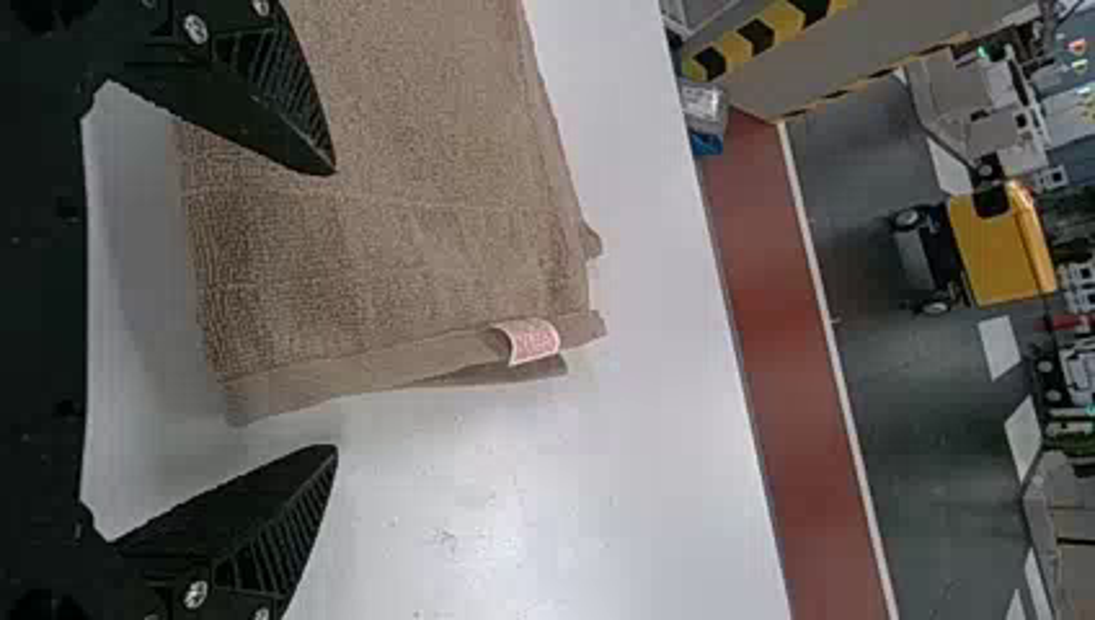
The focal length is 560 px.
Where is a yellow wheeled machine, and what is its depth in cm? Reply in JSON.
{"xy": [972, 238], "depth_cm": 349.5}
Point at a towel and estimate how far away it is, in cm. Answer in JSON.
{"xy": [368, 267], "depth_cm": 21.3}
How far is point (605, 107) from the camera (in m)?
0.360
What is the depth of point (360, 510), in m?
0.202
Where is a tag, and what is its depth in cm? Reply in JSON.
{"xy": [530, 331], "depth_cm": 25.1}
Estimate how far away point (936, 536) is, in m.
3.072
